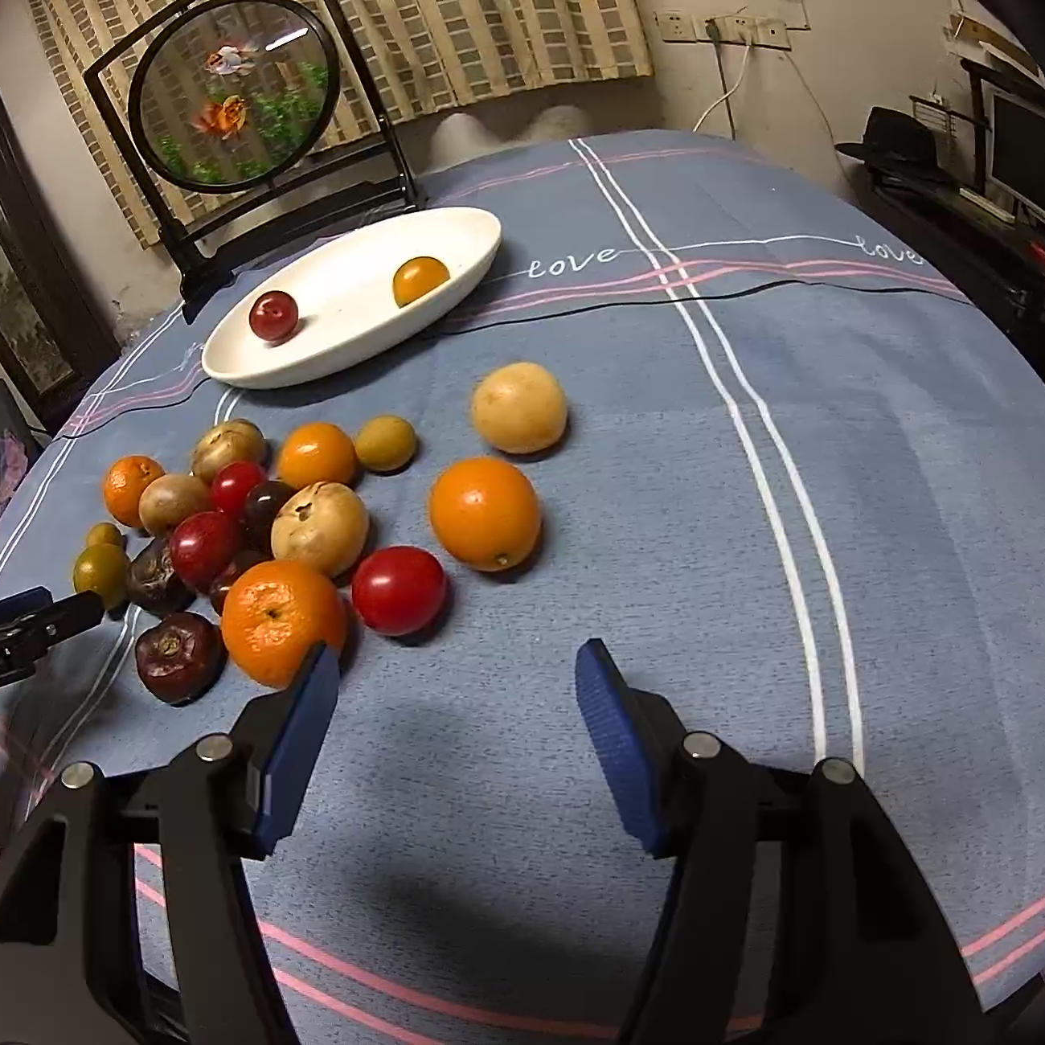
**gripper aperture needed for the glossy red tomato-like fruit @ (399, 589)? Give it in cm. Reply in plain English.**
The true width of the glossy red tomato-like fruit @ (399, 589) is 3.3 centimeters.

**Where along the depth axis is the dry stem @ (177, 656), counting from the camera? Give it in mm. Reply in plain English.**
In this image, the depth of the dry stem @ (177, 656) is roughly 175 millimeters.

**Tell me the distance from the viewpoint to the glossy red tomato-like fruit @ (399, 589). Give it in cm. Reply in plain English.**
The z-distance from the camera to the glossy red tomato-like fruit @ (399, 589) is 15.5 centimeters.

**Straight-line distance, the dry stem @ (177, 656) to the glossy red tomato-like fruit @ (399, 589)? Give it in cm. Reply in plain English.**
Measured point to point, the dry stem @ (177, 656) and the glossy red tomato-like fruit @ (399, 589) are 10.5 centimeters apart.

